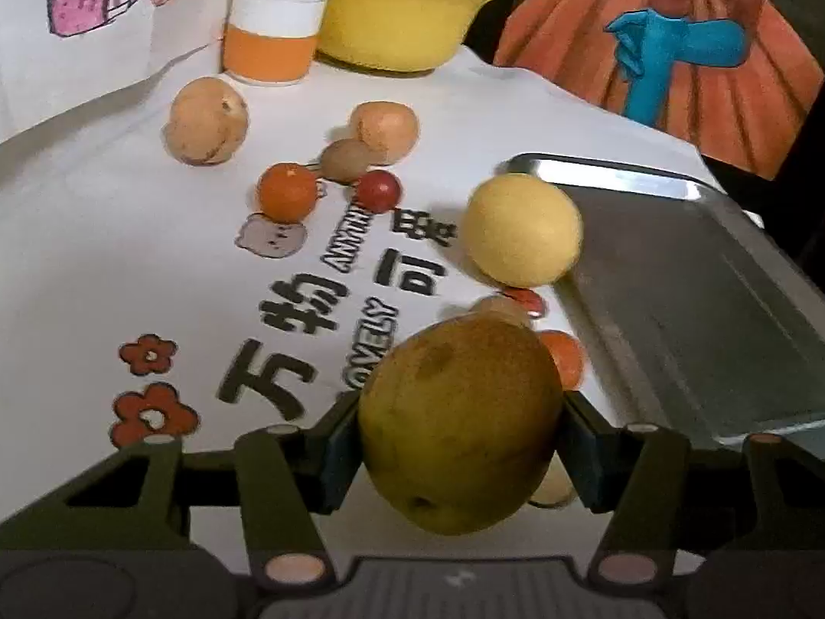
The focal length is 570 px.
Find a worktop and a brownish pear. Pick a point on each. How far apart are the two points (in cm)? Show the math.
Worktop: pixel (36, 317), depth ≈ 17.4 cm
Brownish pear: pixel (461, 421), depth ≈ 11.8 cm
Difference in the image plane ≈ 16.5 cm
Depth difference = 17.4 - 11.8 = 5.6 cm
Total distance = √(difference in the image plane² + depth difference²) = √(16.5² + 5.6²) = 17.4 cm
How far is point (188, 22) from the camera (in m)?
0.340
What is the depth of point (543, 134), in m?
0.512
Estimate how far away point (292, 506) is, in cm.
7.4
